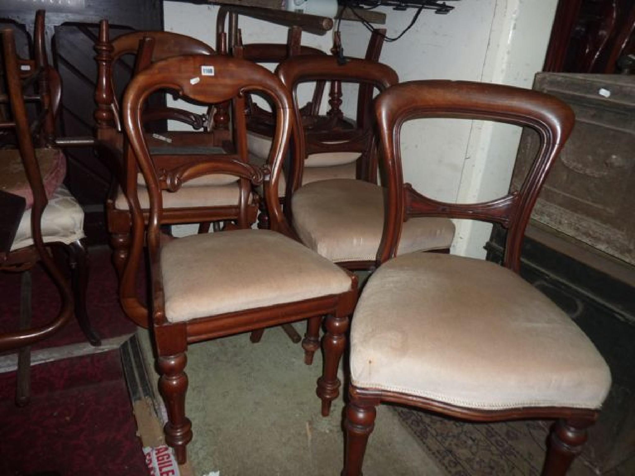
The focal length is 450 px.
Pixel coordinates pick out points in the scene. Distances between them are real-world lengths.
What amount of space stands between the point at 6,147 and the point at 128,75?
75cm

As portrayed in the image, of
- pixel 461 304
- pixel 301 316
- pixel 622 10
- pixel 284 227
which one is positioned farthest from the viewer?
pixel 622 10

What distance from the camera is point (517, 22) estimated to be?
1.42 m

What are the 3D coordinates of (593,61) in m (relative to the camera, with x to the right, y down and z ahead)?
(1.01, -0.65, 1.67)

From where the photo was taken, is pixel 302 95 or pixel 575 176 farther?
pixel 302 95

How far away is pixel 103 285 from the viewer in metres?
2.05

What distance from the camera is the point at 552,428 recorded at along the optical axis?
98 centimetres

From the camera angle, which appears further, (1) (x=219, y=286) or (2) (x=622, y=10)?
(2) (x=622, y=10)

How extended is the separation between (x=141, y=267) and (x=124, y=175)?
1.02m

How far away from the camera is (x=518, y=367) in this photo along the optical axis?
0.85 m

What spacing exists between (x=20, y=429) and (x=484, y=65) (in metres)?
1.81

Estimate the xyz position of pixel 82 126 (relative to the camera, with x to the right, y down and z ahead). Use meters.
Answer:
(-1.12, -0.53, 2.17)

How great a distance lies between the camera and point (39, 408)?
1391 millimetres

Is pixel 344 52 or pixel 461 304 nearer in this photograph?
pixel 461 304

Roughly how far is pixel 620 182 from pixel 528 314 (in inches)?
18.5

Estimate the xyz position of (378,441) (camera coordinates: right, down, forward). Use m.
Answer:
(0.18, 0.60, 1.35)

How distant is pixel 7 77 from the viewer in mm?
1032

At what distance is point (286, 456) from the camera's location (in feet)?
4.20

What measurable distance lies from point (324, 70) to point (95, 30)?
3.86 ft

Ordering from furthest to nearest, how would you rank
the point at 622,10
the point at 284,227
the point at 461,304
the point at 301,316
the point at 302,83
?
1. the point at 302,83
2. the point at 622,10
3. the point at 284,227
4. the point at 301,316
5. the point at 461,304

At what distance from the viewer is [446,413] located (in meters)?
0.89

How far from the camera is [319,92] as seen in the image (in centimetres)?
221

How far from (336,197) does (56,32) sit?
4.85 feet
